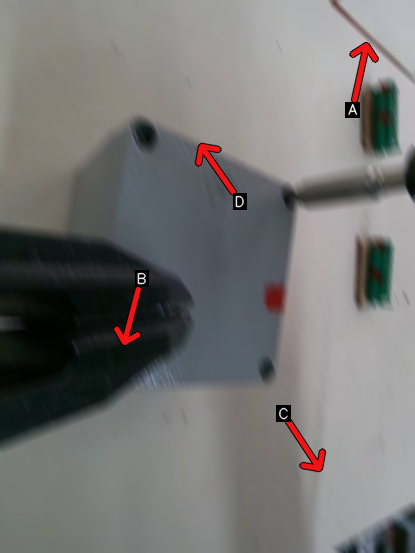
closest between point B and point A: point B
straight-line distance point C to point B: 9.5 in
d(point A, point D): 8.8 in
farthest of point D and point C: point C
